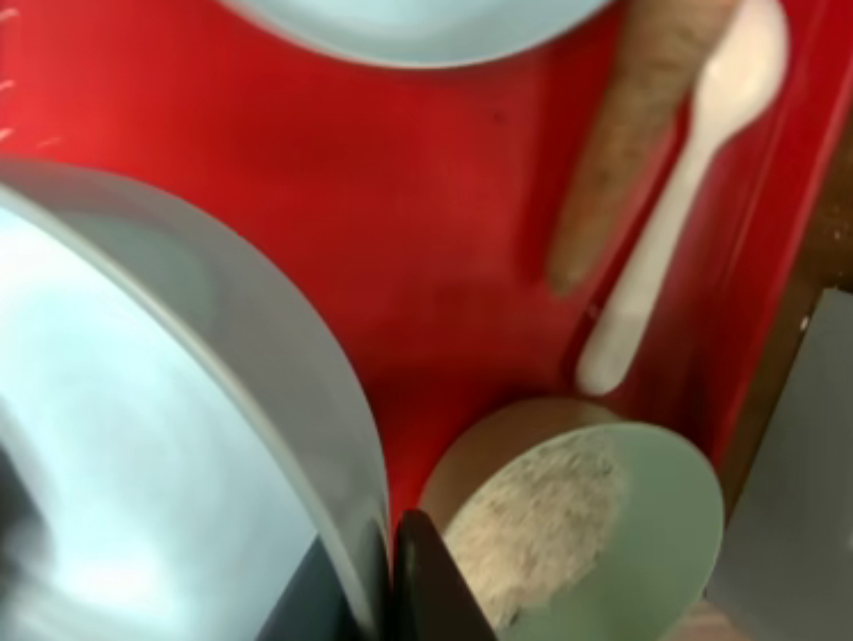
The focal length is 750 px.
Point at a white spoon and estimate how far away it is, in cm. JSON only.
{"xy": [742, 76], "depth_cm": 26.5}
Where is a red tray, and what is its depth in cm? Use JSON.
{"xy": [380, 170], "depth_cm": 24.6}
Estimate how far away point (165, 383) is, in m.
0.116
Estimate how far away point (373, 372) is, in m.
0.270
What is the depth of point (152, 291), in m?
0.067
